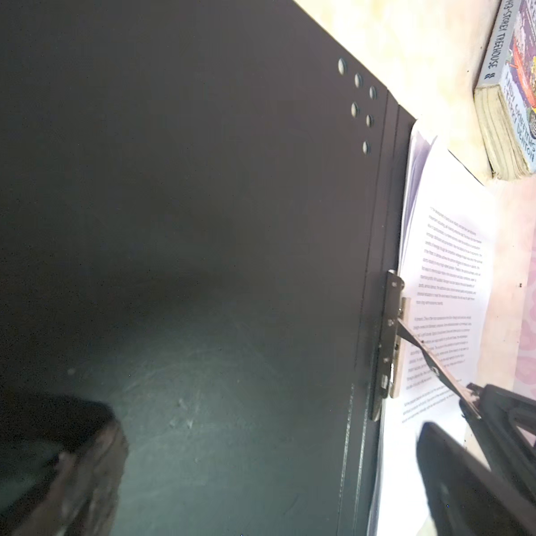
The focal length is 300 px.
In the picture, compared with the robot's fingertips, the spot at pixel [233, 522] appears lower.
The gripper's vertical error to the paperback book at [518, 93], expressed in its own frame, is 4 in up.
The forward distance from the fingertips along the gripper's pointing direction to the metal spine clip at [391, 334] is 4 in.
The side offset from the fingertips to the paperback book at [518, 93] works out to 11 in right.
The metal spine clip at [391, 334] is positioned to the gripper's right.
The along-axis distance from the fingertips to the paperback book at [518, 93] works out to 12 in.
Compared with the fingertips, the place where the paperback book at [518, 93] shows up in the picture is higher.
